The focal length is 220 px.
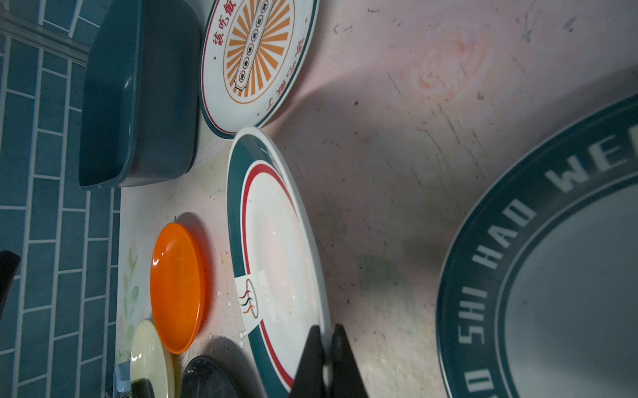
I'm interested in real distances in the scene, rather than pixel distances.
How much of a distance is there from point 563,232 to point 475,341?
0.058 metres

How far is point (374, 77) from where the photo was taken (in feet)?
0.500

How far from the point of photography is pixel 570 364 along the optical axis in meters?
0.092

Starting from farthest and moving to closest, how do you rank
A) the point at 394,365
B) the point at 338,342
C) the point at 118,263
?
the point at 118,263 > the point at 394,365 > the point at 338,342

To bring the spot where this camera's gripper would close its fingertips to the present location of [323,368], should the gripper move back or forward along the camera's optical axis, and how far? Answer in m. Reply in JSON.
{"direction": "back", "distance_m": 0.021}

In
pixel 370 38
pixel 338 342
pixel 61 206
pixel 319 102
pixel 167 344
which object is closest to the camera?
pixel 338 342

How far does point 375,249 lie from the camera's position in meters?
0.146

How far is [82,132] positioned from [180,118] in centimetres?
33.1

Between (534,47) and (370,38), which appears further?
(370,38)

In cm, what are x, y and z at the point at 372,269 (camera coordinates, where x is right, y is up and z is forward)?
(3.1, -3.8, 14.7)

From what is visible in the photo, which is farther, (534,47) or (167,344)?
(167,344)

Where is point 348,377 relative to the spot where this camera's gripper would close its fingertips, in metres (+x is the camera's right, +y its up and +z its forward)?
(0.008, 0.003, -0.028)

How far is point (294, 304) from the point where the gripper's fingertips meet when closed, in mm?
71

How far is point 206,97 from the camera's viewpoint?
261mm

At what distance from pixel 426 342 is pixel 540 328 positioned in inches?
2.02

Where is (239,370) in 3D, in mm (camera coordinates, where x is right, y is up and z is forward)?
(-86, -154, 227)

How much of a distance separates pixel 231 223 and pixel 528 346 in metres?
0.211

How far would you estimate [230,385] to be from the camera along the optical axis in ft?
0.685

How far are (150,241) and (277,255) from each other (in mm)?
348

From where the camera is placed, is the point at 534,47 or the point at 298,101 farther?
the point at 298,101

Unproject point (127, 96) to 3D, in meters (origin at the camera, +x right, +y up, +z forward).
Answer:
(-0.413, 0.220, 0.471)

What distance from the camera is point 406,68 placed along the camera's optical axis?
0.140 meters

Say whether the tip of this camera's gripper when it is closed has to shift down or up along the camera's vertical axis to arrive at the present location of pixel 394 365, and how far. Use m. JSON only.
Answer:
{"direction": "down", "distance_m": 0.038}

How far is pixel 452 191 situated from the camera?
122mm

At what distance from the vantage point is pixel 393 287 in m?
0.138

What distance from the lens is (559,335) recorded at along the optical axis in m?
0.092

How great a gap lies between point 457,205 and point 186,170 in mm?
316
